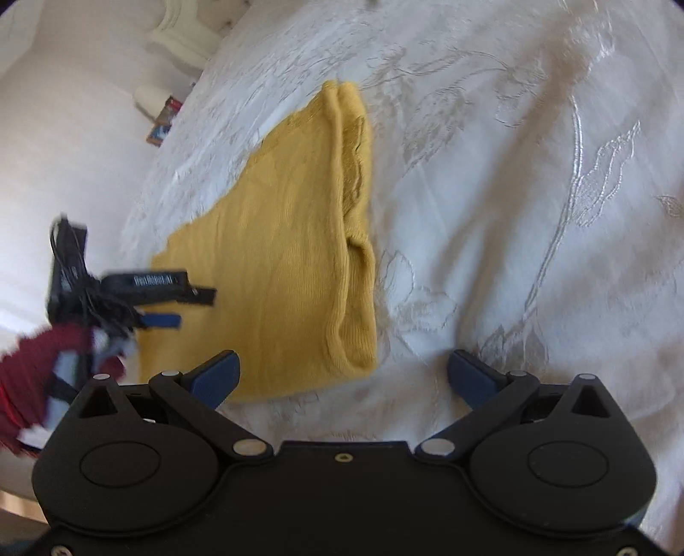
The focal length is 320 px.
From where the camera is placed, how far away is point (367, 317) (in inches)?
5.92

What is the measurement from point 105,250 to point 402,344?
1.683m

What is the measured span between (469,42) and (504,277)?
0.550ft

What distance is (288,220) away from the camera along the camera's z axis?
22.0 cm

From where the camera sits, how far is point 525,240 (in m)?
0.105

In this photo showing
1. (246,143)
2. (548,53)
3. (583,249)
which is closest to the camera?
(583,249)

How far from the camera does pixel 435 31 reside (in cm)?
18.4

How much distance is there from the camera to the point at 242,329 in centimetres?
21.5

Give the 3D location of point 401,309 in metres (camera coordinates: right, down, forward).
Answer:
(0.024, 0.012, 0.142)

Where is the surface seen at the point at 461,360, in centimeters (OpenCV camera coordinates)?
(4.3, 2.9, 11.5)

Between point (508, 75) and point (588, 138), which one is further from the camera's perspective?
point (508, 75)

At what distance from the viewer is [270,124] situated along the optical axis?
1.051 ft

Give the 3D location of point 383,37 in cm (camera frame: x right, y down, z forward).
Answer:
(3.3, -23.2, 23.3)

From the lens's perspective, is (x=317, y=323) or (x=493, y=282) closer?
(x=493, y=282)

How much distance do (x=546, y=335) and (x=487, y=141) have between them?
0.307 ft

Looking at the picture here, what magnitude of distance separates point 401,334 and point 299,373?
63 mm

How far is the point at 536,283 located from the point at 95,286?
28.1 cm

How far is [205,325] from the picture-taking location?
0.259 m

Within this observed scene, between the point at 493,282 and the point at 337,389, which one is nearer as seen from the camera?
the point at 493,282

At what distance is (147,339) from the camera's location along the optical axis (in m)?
0.375

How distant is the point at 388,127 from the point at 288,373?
0.163 metres

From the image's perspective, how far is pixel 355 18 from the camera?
0.307m

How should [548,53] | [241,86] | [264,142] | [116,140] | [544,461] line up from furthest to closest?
[116,140] → [241,86] → [264,142] → [548,53] → [544,461]
